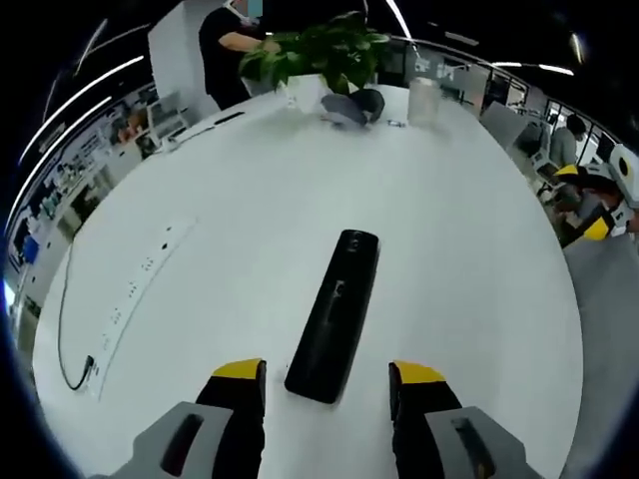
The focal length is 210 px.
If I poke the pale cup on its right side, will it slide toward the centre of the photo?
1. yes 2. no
1
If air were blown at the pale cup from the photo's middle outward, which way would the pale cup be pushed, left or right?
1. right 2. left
1
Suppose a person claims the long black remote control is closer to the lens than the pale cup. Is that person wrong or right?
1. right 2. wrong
1
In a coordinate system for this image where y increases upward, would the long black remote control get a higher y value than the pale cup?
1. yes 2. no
2
